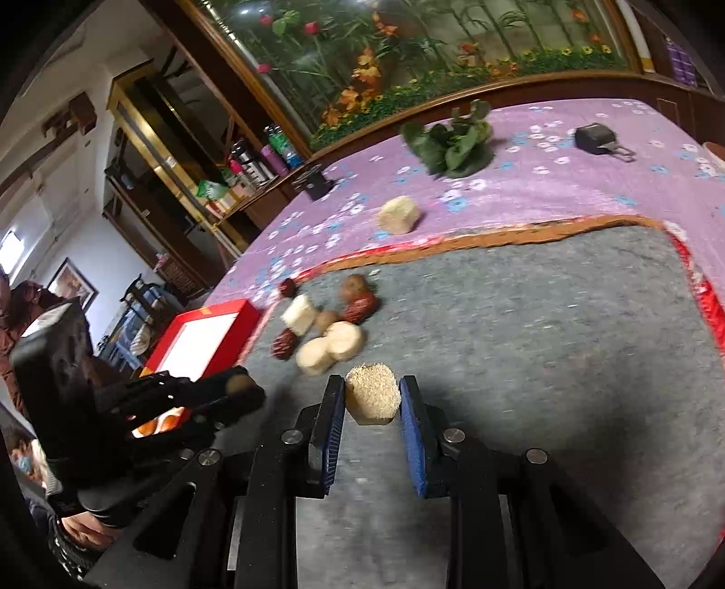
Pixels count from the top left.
Would the spot at 241,178 be farther from the viewpoint than the spot at 260,366?
yes
How far is the spot at 315,163 from where the picture was taken?
139 cm
Estimate the true distance between the spot at 532,187 and the spot at 345,310.
21 cm
camera to the spot at 510,233 distance pls
18 cm
Need to know how much deeper the spot at 226,137 is than the spot at 532,187.
149 cm
Estimate how far from the lens the spot at 345,310 is.
21 cm
